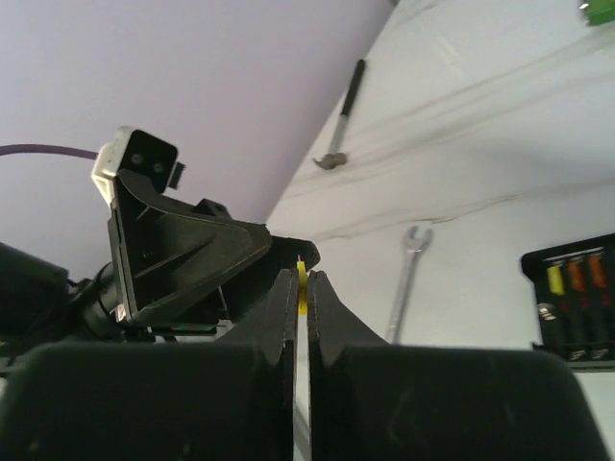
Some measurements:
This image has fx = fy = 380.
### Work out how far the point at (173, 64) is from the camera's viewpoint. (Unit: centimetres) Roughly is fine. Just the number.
64

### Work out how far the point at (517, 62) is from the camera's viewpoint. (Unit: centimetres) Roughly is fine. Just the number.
43

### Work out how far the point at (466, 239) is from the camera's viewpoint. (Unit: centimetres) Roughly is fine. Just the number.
38

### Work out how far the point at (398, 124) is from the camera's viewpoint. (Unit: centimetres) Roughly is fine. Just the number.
56

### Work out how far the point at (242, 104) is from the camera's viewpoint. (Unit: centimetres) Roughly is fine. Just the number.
70

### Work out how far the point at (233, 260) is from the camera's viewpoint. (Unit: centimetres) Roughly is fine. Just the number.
18

